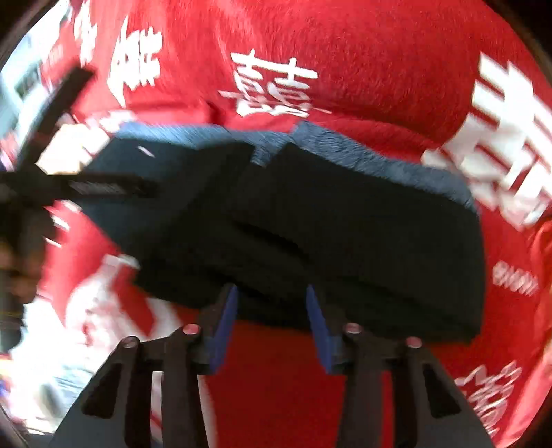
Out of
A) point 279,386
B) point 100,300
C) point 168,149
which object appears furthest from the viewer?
point 168,149

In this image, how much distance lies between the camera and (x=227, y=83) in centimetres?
28.0

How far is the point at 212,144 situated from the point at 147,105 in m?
0.26

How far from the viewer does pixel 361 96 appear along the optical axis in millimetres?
203

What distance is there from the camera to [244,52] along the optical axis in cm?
22.2

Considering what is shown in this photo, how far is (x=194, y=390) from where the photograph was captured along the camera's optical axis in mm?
49

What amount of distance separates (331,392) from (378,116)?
301 mm

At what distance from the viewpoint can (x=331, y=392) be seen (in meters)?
0.12

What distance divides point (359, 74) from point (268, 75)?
0.410 ft

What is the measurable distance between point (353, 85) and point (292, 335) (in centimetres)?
27.3

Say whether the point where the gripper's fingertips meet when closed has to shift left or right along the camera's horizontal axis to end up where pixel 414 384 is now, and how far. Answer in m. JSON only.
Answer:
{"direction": "right", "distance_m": 0.046}

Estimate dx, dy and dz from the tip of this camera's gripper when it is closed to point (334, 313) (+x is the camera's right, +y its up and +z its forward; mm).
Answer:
(27, 1, -43)

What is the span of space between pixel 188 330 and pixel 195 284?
8.6cm

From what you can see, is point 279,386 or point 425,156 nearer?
point 279,386

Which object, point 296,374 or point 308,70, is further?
point 308,70

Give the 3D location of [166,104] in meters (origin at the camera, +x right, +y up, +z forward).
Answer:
(-0.203, 0.252, 0.323)

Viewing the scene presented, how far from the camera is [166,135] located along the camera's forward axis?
0.820ft

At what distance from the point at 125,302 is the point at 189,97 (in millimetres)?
351

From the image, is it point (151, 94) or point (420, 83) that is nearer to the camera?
point (420, 83)

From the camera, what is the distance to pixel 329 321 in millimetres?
82

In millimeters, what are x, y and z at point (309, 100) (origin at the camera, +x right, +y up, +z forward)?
(54, 184, 249)

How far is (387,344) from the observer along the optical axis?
0.216ft

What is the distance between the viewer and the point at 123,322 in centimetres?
16.5

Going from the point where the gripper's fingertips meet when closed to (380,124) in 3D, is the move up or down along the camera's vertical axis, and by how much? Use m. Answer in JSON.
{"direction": "up", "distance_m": 0.181}

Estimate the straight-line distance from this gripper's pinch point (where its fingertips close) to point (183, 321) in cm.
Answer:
8.8

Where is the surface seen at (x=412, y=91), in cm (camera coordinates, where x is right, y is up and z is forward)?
(16.4, 16.4, 16.2)

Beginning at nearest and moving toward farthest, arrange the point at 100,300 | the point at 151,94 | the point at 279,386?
the point at 279,386, the point at 100,300, the point at 151,94
